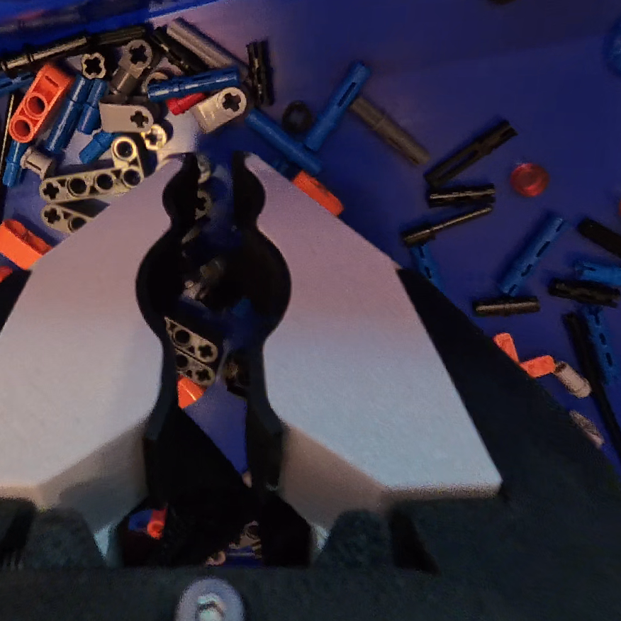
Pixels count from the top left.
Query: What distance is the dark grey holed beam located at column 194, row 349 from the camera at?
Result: 6.8in, roughly.
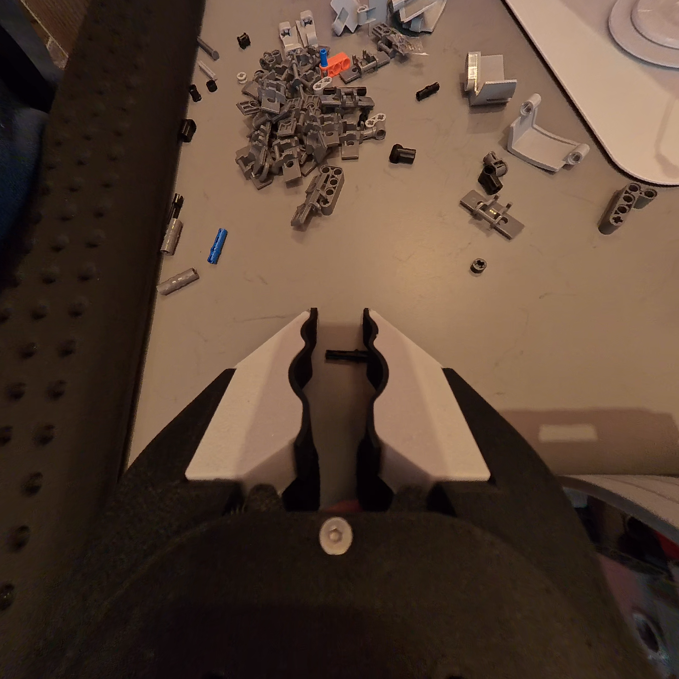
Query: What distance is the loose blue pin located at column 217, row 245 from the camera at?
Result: 7.1in, roughly.
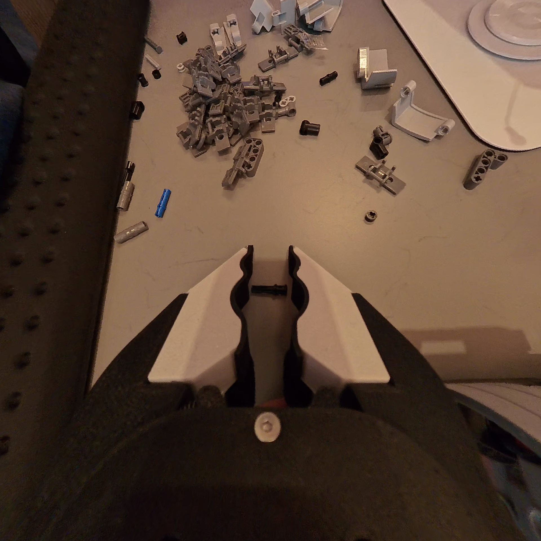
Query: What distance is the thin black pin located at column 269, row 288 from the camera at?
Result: 6.0in, roughly.
